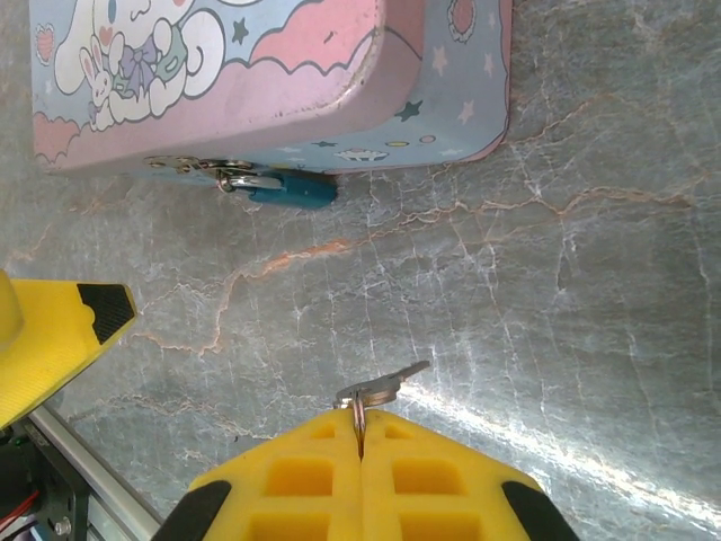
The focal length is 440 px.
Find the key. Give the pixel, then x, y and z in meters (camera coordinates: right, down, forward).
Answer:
(384, 389), at (0.004, 0.027, 0.098)

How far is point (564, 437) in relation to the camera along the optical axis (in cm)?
13.0

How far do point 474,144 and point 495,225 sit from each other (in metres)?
0.03

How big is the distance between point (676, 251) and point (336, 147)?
0.09 metres

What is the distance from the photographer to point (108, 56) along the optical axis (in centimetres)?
13.7

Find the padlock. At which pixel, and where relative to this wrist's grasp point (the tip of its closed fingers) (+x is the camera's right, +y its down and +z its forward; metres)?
[288,186], offset (-0.029, -0.065, 0.071)

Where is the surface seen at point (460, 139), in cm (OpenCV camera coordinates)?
(2.7, -3.6, 12.3)

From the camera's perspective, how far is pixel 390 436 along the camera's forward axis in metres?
0.08

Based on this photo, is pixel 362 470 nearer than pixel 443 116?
Yes

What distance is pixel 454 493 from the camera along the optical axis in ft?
0.23

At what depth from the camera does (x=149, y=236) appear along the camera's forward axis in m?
0.27

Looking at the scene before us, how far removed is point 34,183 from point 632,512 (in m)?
0.48

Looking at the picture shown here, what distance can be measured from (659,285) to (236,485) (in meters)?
0.11

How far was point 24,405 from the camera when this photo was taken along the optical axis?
0.502 feet

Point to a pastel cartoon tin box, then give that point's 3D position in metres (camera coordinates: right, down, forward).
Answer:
(224,90), at (-0.033, -0.041, 0.103)

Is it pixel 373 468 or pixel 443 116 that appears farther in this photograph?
pixel 443 116

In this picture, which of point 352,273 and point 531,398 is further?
point 352,273

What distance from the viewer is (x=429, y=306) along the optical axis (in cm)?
15.6

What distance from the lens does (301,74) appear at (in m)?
0.09

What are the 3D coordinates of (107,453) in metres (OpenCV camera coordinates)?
(-0.188, 0.137, 0.319)
